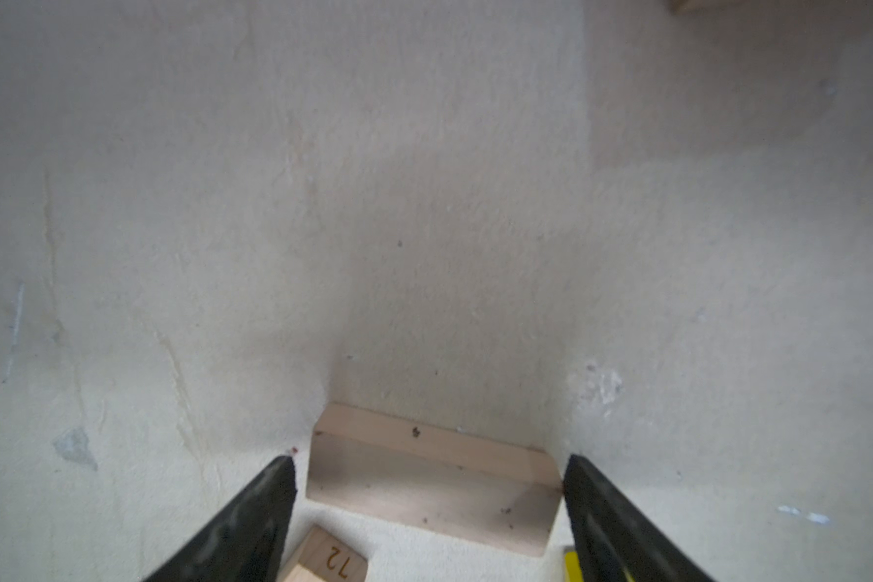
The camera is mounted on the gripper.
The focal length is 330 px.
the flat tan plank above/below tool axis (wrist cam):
Down by 0.8 cm.
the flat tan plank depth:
9.9 cm.
